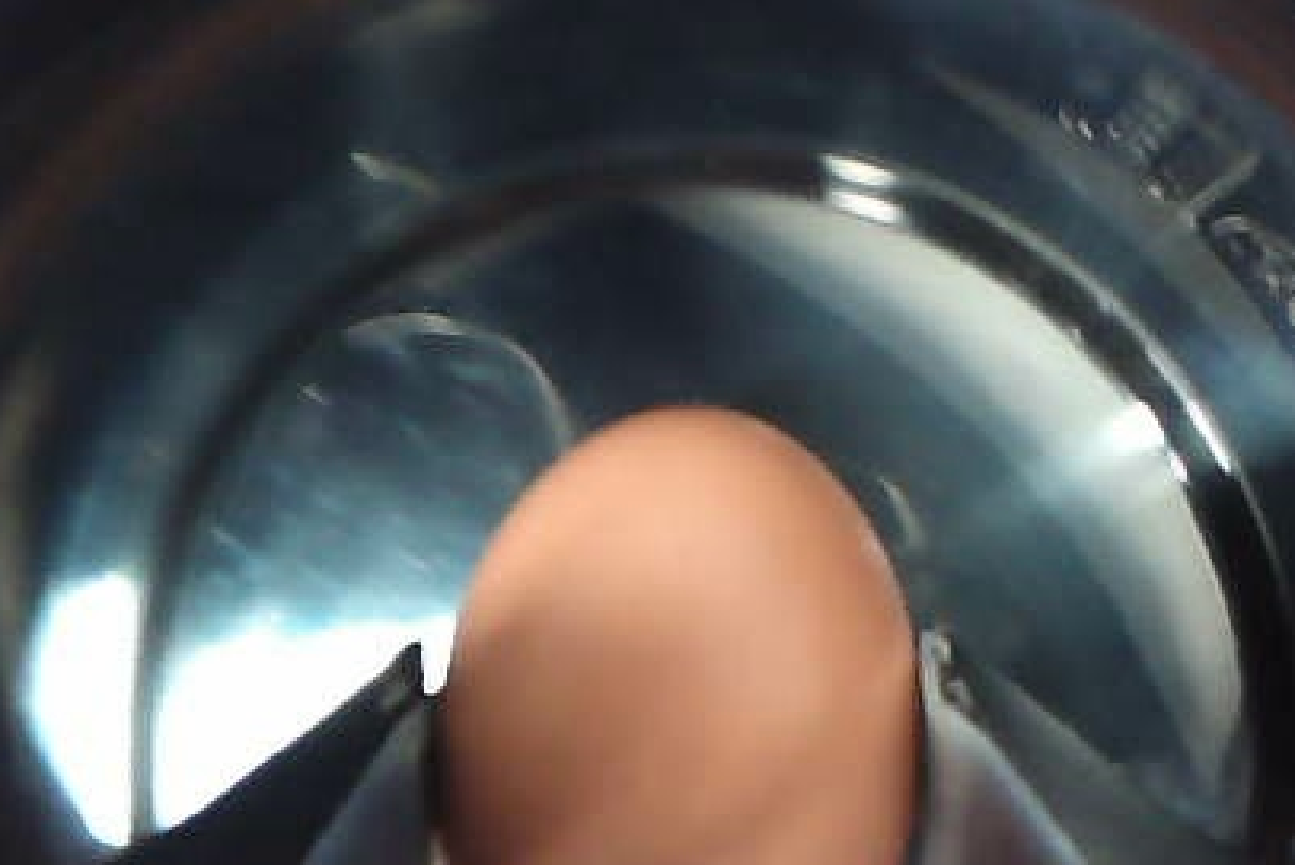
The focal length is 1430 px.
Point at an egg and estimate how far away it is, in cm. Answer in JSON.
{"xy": [677, 738], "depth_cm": 10.8}
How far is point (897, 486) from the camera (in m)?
0.188
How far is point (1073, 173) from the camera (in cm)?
16.8
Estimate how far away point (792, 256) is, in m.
0.188
